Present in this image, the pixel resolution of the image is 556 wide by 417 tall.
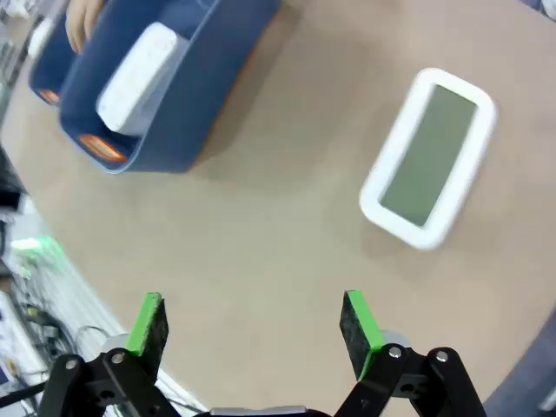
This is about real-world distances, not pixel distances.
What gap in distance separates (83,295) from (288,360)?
2.049ft

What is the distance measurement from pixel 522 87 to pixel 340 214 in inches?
8.78

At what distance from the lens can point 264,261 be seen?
0.316 meters

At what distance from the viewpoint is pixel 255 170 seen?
0.321 meters

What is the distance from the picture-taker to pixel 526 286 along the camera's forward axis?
21.7 cm

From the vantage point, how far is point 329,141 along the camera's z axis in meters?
0.291

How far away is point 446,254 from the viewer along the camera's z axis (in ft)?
0.818

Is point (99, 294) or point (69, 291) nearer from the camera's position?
point (99, 294)

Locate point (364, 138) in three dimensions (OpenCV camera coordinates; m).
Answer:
(0.079, -0.071, 0.279)

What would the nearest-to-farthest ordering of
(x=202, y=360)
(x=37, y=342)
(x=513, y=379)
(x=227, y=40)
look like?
1. (x=227, y=40)
2. (x=202, y=360)
3. (x=513, y=379)
4. (x=37, y=342)

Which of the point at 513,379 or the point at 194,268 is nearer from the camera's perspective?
the point at 194,268

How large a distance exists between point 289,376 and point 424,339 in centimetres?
14.4

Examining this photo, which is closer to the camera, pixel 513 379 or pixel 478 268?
pixel 478 268

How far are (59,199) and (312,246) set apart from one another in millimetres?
470

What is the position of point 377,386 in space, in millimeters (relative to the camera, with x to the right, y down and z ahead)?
(29, 51, 80)

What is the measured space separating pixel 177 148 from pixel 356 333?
261mm

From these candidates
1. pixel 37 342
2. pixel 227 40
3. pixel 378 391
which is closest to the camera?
pixel 378 391

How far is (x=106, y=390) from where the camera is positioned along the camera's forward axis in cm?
8.3

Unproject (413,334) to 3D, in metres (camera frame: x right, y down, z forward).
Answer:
(0.124, 0.111, 0.259)

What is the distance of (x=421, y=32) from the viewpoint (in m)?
0.254

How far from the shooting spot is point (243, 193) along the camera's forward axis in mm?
326

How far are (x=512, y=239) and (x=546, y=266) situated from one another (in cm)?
4.8

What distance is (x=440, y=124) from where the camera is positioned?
21.1 cm
